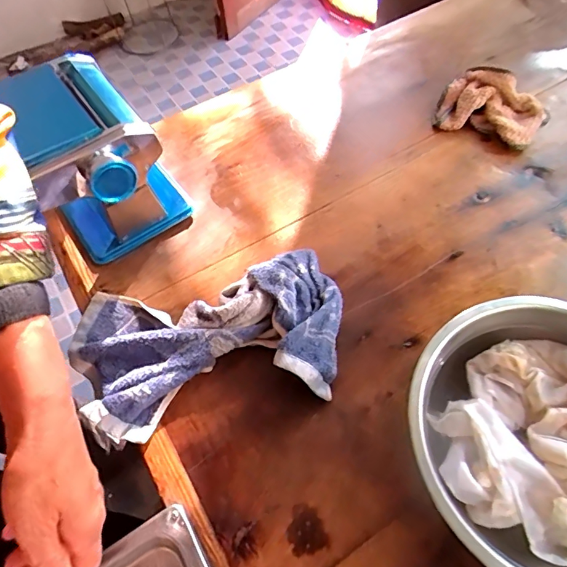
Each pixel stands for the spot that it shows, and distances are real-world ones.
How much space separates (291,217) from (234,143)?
0.519 feet

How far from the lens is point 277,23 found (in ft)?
6.524

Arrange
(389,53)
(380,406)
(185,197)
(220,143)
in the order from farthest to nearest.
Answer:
(389,53)
(220,143)
(185,197)
(380,406)

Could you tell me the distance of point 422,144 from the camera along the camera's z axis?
0.648 metres

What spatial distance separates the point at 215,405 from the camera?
1.416 ft

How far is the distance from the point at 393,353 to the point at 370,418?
7.3cm

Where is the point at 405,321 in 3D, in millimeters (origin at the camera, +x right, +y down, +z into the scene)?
(128, 39, 471)

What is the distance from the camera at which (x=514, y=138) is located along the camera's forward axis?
614 mm

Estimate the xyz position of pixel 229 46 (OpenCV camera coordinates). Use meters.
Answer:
(-0.227, -1.007, 1.923)

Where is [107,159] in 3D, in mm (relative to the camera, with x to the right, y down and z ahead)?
(-166, -117, 429)

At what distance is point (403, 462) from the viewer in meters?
0.396

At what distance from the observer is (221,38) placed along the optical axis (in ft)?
6.263

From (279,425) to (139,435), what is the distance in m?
0.127

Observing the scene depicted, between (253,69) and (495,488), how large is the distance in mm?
1911

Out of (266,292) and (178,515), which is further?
(266,292)

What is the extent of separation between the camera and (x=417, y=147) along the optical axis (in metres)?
0.654

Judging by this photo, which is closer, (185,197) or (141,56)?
(185,197)

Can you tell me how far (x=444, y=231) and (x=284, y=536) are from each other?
0.372 m

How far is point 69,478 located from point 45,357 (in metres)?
0.076

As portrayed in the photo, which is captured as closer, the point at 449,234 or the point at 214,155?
the point at 449,234

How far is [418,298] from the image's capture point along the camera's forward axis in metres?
0.488

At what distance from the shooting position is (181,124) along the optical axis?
2.136ft

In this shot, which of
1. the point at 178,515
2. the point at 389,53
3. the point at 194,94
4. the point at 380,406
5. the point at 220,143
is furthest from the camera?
the point at 194,94
